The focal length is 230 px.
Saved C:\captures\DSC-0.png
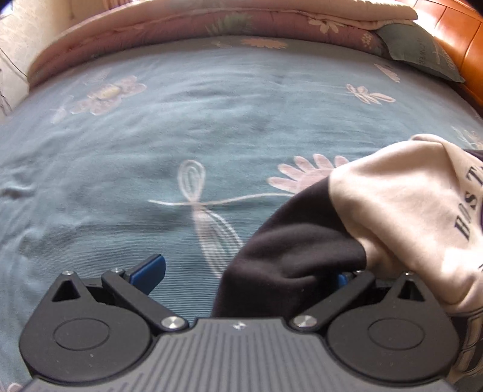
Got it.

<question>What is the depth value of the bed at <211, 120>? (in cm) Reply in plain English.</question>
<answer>It's 28.7 centimetres away.</answer>
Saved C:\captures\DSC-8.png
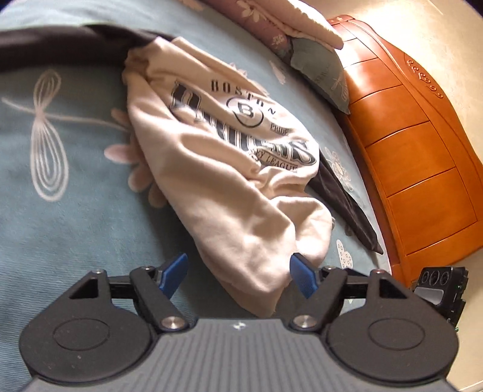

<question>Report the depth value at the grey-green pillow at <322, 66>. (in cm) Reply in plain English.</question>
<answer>I'd say 78.2 centimetres.</answer>
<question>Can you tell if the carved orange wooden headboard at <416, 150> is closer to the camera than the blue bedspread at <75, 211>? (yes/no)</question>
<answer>no</answer>
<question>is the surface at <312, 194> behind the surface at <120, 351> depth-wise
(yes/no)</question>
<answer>yes</answer>
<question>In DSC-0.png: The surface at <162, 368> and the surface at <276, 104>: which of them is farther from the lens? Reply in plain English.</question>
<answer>Probably the surface at <276, 104>.</answer>
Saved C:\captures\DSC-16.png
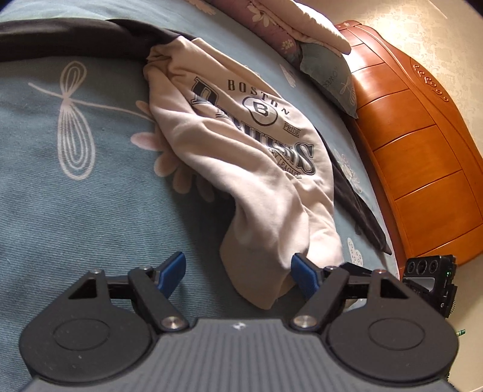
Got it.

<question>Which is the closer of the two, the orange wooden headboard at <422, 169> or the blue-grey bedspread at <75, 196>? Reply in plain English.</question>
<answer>The blue-grey bedspread is closer to the camera.</answer>
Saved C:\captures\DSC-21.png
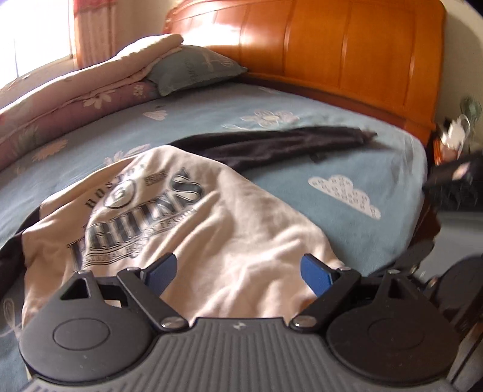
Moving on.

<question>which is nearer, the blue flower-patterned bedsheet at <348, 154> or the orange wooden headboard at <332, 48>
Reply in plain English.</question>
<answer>The blue flower-patterned bedsheet, I think.</answer>
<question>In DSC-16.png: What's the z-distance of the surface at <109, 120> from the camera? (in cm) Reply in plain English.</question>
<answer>16.5 centimetres from the camera.</answer>
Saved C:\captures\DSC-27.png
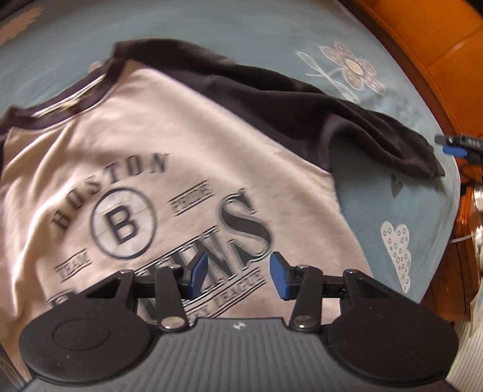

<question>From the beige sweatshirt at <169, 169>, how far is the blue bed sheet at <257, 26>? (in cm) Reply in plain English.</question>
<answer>roughly 29.5 centimetres</answer>
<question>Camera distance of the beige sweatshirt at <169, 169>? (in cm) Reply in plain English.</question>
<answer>About 19.5 centimetres.</answer>
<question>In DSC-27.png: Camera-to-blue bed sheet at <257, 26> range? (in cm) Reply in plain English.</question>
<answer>Its depth is about 29.3 centimetres.</answer>
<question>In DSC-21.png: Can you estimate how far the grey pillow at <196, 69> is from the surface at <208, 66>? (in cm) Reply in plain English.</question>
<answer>It's about 6.8 centimetres.</answer>
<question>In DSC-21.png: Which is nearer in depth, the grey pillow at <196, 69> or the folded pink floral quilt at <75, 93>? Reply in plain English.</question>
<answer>The folded pink floral quilt is the nearer one.</answer>
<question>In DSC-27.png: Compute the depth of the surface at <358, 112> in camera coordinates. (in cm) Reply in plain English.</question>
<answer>Maybe 28.8 centimetres.</answer>
